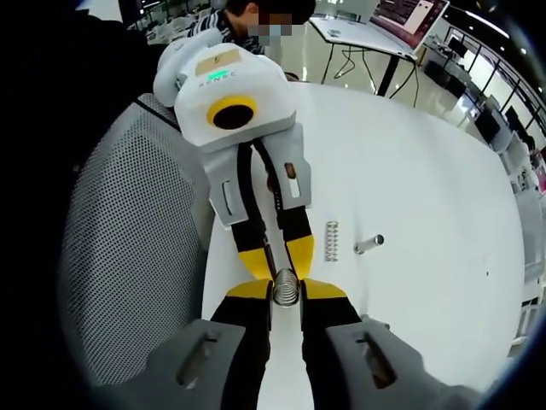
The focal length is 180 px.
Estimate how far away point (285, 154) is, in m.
0.13
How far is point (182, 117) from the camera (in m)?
0.08
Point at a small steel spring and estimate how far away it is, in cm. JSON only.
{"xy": [330, 241], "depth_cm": 22.7}
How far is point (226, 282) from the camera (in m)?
0.21
